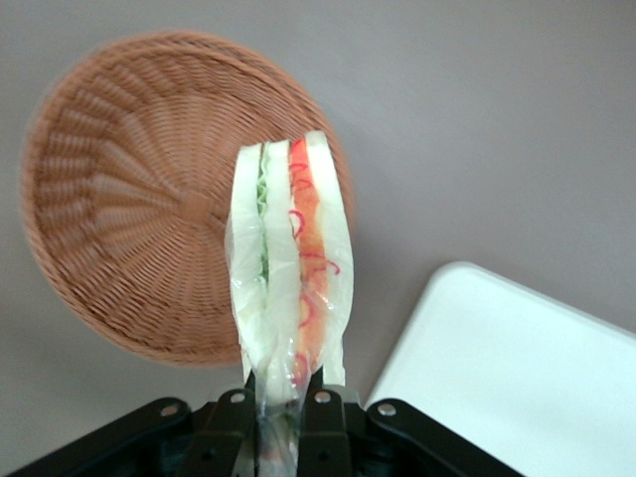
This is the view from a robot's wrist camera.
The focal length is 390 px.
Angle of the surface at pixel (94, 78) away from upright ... 33°
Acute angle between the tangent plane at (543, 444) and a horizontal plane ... 1°
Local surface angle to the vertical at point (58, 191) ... 31°
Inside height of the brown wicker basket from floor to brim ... 4.5 cm
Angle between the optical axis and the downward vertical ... 11°
